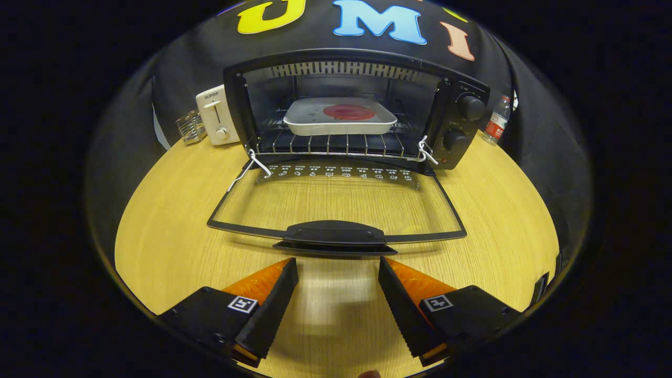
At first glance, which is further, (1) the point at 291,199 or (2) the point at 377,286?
(1) the point at 291,199

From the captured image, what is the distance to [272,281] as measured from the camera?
10.2 centimetres

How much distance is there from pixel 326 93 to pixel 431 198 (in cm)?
34.6

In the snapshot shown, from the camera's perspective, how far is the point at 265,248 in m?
0.167

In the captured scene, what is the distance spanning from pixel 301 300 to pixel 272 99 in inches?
12.81

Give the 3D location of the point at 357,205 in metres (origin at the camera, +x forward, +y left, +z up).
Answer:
(0.206, -0.020, -0.013)

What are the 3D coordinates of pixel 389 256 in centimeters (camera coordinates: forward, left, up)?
(16.3, -5.1, -7.2)

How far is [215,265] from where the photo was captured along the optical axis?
0.475 feet

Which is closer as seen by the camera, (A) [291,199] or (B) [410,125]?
(A) [291,199]

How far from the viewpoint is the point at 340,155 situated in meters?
0.230

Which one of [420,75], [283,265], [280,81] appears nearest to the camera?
[283,265]

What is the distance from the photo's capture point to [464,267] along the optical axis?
148 millimetres

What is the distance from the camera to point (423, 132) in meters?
0.198

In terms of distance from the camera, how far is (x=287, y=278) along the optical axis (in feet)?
0.380

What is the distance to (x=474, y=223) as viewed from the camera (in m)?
0.189

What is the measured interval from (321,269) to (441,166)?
0.233 metres

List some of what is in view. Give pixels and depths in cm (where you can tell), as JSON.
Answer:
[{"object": "door handle", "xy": [335, 234], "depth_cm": 13.2}, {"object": "plastic water bottle", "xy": [496, 121]}, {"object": "white pop-up toaster", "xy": [217, 115], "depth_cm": 23.7}, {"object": "toaster oven", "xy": [357, 110]}, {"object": "wire rack", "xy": [336, 144]}, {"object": "table", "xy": [173, 231]}]

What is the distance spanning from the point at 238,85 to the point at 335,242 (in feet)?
0.734
